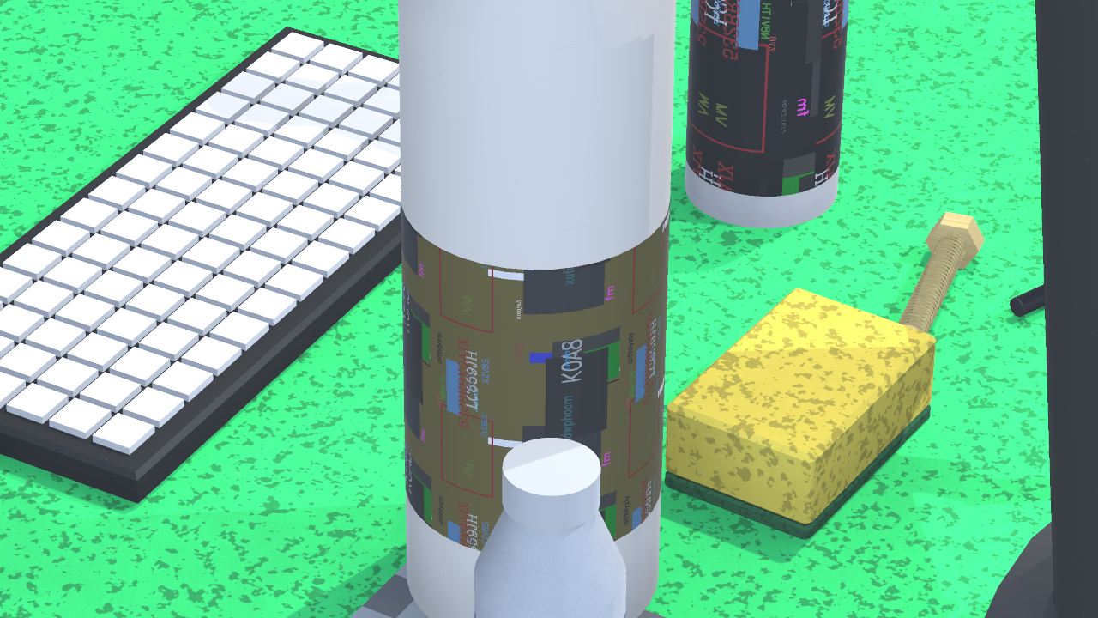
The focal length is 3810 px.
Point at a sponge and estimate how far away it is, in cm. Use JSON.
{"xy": [799, 413], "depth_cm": 135.0}
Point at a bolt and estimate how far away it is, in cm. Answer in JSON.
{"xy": [942, 267], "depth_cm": 147.1}
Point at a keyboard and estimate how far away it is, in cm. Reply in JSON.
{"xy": [201, 264], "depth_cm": 146.5}
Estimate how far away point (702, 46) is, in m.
1.491
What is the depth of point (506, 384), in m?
1.235
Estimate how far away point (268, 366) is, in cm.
141.9
